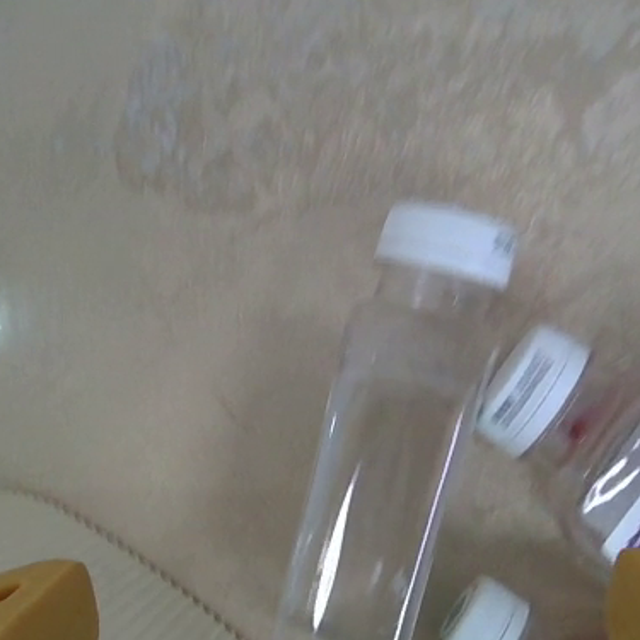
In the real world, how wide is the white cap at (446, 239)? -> About 18 millimeters
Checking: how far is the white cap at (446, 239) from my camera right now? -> About 182 millimeters
